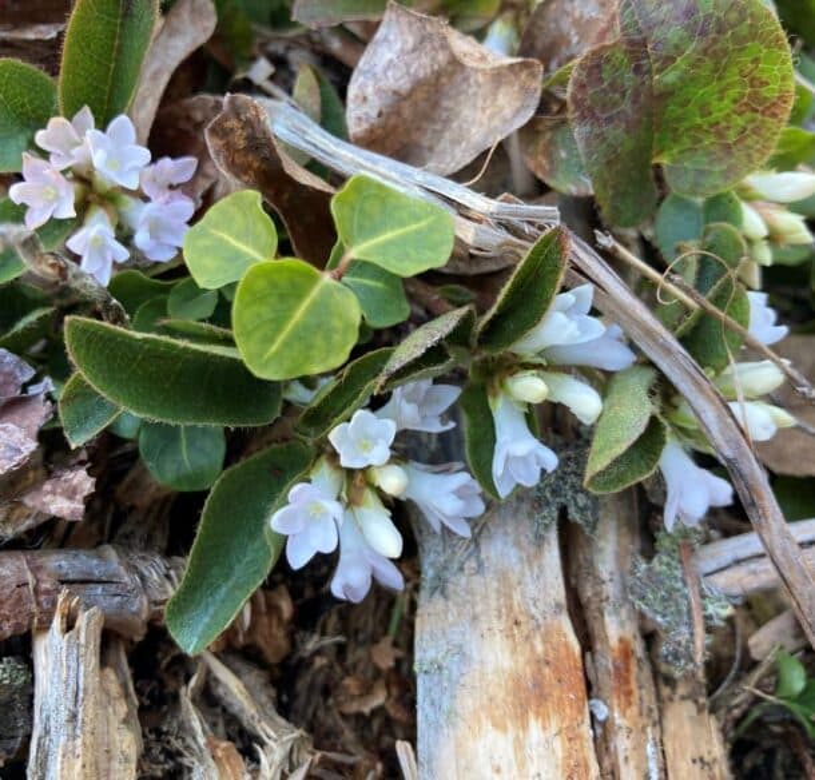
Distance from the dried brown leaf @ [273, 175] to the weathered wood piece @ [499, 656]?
Around 9.7 cm
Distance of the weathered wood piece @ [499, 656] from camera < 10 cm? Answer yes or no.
No
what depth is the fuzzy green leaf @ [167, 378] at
Around 25.1 cm
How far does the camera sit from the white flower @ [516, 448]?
Around 25.7 cm
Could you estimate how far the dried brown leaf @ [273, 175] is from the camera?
Around 27.1 cm
